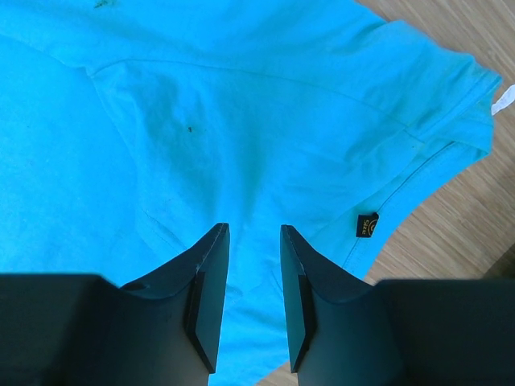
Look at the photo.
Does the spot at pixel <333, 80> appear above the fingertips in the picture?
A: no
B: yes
B
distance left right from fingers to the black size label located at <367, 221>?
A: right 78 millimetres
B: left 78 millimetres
A
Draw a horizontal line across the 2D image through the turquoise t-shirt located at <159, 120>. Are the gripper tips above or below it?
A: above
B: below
B
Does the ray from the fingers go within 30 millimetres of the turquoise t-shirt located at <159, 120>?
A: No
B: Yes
A
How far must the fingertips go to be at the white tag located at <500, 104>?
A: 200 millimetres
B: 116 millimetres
A
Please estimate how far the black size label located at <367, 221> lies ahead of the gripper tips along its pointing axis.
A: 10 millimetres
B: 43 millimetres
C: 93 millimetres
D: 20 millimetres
B
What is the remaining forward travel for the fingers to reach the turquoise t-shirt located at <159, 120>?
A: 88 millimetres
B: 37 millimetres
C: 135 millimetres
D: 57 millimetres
D
